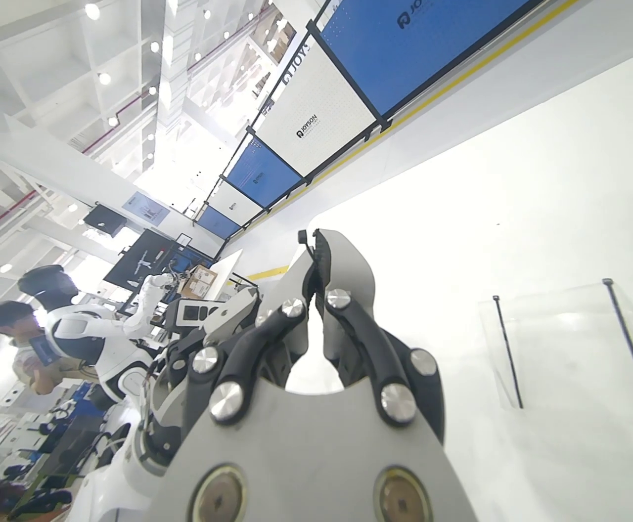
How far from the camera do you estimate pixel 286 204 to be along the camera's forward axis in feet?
10.407

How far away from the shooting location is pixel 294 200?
3.038 meters

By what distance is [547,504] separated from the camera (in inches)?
6.23

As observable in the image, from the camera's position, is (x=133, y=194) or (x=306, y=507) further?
(x=133, y=194)

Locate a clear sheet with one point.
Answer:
(553, 317)

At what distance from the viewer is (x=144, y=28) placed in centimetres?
368.5

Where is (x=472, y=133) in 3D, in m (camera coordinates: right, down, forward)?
(0.894, -0.680, 1.320)

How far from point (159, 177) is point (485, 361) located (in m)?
5.942

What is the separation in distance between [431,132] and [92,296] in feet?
17.229

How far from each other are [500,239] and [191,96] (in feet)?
20.747

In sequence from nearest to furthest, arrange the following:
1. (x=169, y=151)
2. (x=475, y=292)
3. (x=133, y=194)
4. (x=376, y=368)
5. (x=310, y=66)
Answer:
(x=376, y=368) → (x=475, y=292) → (x=310, y=66) → (x=133, y=194) → (x=169, y=151)

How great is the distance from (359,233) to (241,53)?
5.990 m

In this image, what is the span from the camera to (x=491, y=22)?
4.997ft

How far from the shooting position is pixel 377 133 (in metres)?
2.229

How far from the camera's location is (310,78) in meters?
2.112

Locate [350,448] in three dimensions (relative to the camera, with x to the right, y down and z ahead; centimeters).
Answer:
(0.7, 4.4, 4.9)

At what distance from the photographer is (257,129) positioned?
2679 mm
